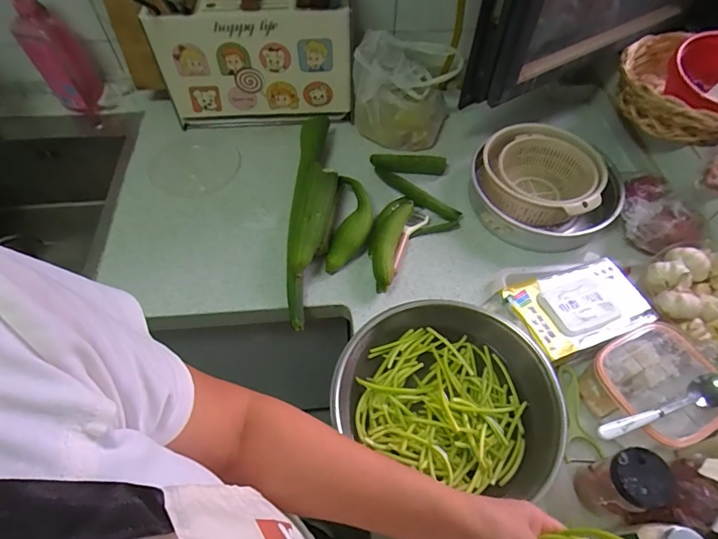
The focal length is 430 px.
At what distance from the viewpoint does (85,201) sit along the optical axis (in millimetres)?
1028

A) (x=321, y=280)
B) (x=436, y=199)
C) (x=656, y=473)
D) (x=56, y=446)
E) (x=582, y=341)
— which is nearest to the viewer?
(x=56, y=446)

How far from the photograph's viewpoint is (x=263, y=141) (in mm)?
913

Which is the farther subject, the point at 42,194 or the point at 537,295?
the point at 42,194

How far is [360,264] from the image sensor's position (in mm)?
744

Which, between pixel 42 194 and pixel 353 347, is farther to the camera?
pixel 42 194

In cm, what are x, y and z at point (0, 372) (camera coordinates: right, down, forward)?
(-14.0, 4.0, 17.0)

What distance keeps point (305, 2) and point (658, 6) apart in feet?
2.225

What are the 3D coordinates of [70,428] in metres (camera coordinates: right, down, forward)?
(-0.124, 0.068, 0.186)

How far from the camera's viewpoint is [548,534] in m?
0.373

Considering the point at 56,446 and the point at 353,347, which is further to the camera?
the point at 353,347

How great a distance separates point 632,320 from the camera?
591mm

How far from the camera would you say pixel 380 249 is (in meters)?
0.695

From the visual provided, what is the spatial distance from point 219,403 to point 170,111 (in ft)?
2.667

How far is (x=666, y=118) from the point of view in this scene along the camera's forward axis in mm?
714

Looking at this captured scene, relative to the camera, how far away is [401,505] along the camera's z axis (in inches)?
13.65

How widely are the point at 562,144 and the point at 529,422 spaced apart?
0.527 m

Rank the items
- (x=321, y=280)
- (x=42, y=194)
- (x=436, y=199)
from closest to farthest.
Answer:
(x=321, y=280) < (x=436, y=199) < (x=42, y=194)

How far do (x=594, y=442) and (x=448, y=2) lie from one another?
0.866m

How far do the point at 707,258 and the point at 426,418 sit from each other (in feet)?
1.511

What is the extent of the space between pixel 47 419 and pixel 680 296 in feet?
2.277

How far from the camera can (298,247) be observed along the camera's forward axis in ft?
2.164

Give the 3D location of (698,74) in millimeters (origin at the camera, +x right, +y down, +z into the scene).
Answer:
(582, -335, 745)
